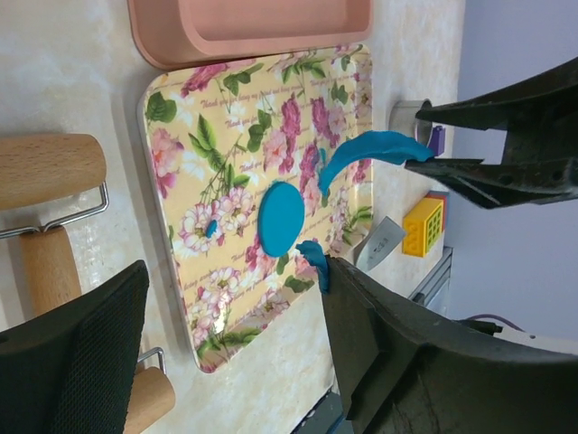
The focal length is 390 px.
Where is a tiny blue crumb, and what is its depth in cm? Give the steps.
Location: (309, 248)
Endpoints: (305, 242), (328, 283)
Size in pixels = sqrt((328 - 305)**2 + (283 - 242)**2) = 47 px
Real size ~ 1.8 cm
Depth = focal length * real size / size in pixels = 390 * 1.8 / 47 = 14.9 cm
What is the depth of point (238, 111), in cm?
28.7
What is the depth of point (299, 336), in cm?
41.7
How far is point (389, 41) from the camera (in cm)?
47.3
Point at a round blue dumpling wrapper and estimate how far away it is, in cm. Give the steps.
Location: (283, 208)
Endpoints: (276, 257), (285, 183)
Size in pixels = sqrt((285 - 276)**2 + (257 - 183)**2) = 75 px
Real size ~ 6.5 cm
Depth = focal length * real size / size in pixels = 390 * 6.5 / 75 = 33.8 cm
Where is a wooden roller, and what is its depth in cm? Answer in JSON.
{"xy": [14, 172], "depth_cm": 15.9}
